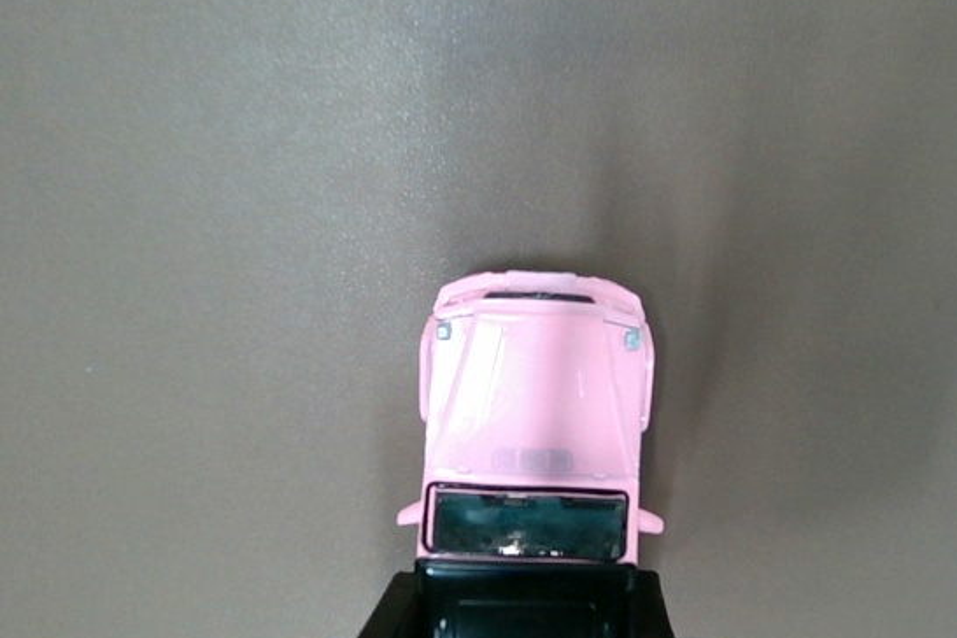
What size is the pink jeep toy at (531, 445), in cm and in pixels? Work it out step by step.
Actual size: about 6.0 cm
Endpoints: (529, 557), (536, 271)
Size in pixels = sqrt((536 - 529)^2 + (557 - 271)^2) = 286 px
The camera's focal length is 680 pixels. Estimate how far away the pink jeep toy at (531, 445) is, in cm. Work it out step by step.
Depth = focal length * actual size / size in pixels = 680 * 6.0 / 286 = 14.3 cm
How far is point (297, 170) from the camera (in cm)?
16.1
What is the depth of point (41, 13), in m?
0.15
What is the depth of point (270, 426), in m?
0.18
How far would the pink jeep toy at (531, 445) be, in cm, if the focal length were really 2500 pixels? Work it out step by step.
Depth = focal length * actual size / size in pixels = 2500 * 6.0 / 286 = 52.4 cm
